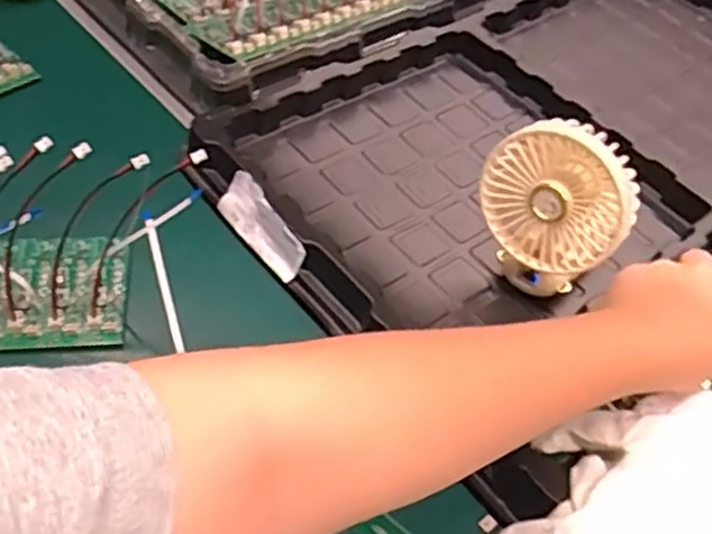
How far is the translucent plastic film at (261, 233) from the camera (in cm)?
48.3
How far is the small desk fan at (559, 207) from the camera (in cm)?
44.9
